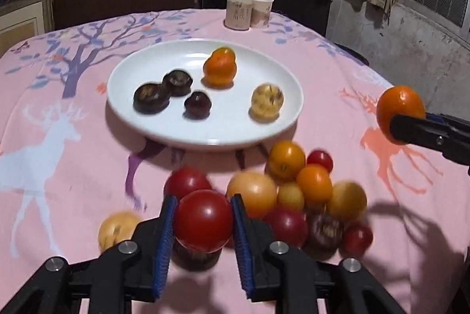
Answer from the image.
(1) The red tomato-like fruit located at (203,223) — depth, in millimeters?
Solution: about 101 mm
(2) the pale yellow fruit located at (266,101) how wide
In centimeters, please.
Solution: about 3.7 cm
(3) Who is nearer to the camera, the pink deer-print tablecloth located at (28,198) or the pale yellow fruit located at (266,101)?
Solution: the pink deer-print tablecloth
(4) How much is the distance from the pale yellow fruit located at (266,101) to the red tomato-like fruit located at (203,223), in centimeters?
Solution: about 20.3 cm
